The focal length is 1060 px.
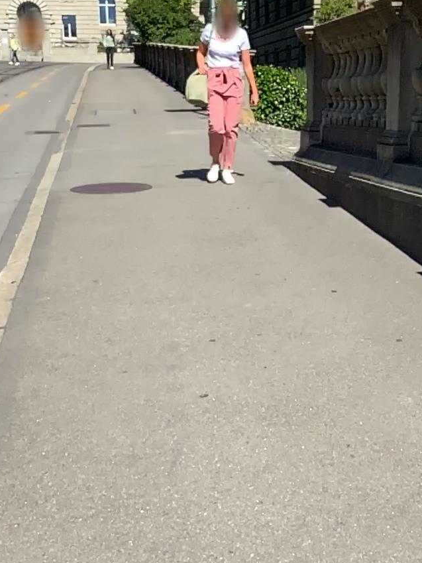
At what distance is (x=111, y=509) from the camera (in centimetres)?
313

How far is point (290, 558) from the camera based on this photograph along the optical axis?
2764mm

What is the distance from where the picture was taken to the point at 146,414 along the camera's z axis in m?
3.85

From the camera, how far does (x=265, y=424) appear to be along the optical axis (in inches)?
146
